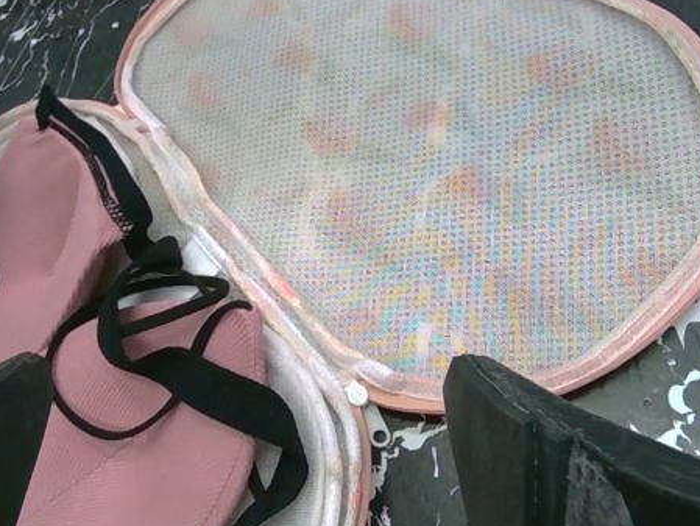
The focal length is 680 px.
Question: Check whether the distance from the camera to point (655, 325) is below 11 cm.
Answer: Nope

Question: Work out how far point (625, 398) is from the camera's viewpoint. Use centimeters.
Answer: About 24.4 cm

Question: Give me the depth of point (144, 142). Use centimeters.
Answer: About 32.6 cm

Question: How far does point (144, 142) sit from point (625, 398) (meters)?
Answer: About 0.239 m

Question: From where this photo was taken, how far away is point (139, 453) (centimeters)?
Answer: About 25.8 cm

